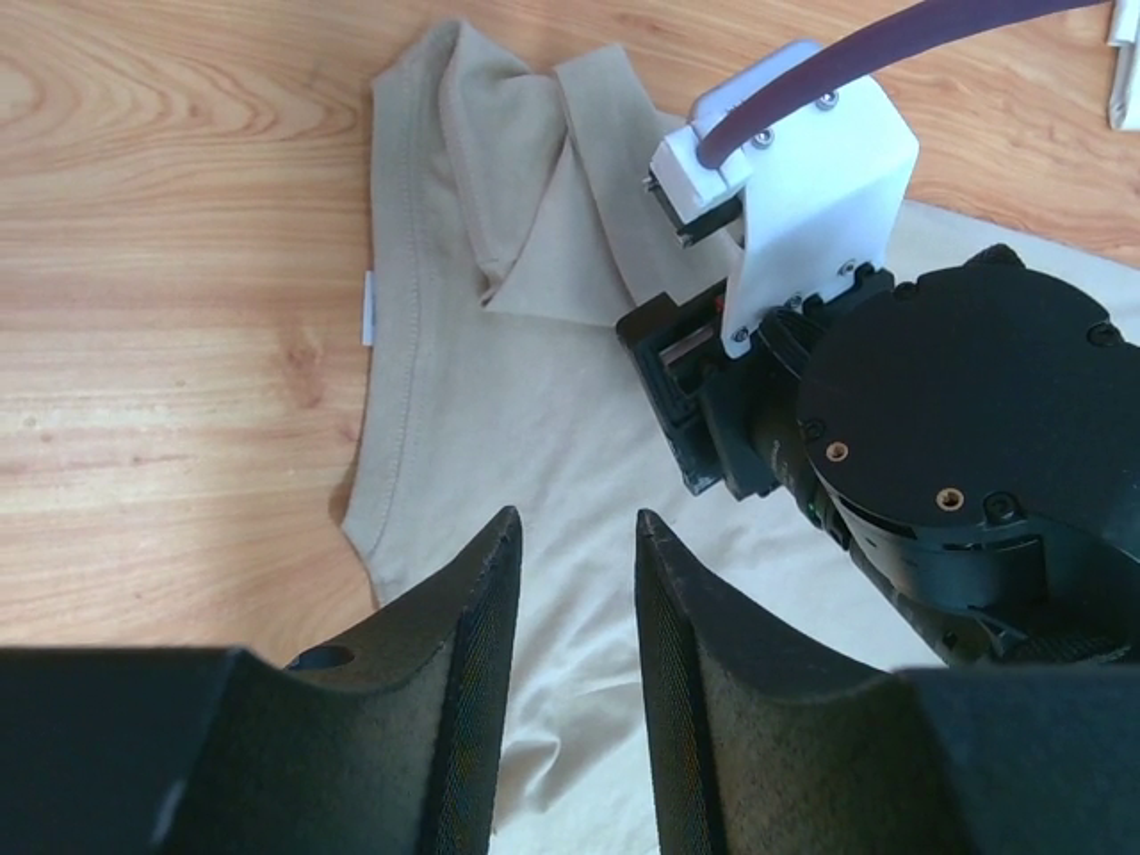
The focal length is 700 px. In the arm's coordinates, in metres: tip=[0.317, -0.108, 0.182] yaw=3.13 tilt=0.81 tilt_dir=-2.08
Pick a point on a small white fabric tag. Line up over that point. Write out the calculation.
Small white fabric tag: pixel (366, 309)
Going straight down, the gripper lands at: (402, 418)
Error right in the image ≈ -0.013 m
Error up in the image ≈ 0.047 m
Image right, in the arm's axes = (cos(yaw), sin(yaw)) = (cos(3.13), sin(3.13)) = (-1.000, 0.012)
Image up, in the arm's axes = (-sin(yaw), cos(yaw)) = (-0.012, -1.000)
Move = error right × image right + error up × image up = -0.013 × (-1.000, 0.012) + 0.047 × (-0.012, -1.000) = (0.012, -0.047) m
New position = tip + move = (0.317, -0.108) + (0.012, -0.047) = (0.329, -0.155) m
Distance to move = √(0.012² + (-0.047)²) = 0.049 m
Lined up before moving (within 0.02 m)? 0.049 ≥ 0.02, so no
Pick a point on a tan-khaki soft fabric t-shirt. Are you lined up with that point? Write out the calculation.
Tan-khaki soft fabric t-shirt: pixel (537, 410)
Going straight down, the gripper lands at: (402, 418)
Error right in the image ≈ 0.064 m
Error up in the image ≈ 0.000 m
Image right, in the arm's axes = (cos(yaw), sin(yaw)) = (cos(3.13), sin(3.13)) = (-1.000, 0.012)
Image up, in the arm's axes = (-sin(yaw), cos(yaw)) = (-0.012, -1.000)
Move = error right × image right + error up × image up = 0.064 × (-1.000, 0.012) + 0.000 × (-0.012, -1.000) = (-0.064, 0.001) m
New position = tip + move = (0.317, -0.108) + (-0.064, 0.001) = (0.253, -0.107) m
Distance to move = √((-0.064)² + 0.001²) = 0.064 m
Lined up (within 0.02 m)? 0.064 ≥ 0.02, so no
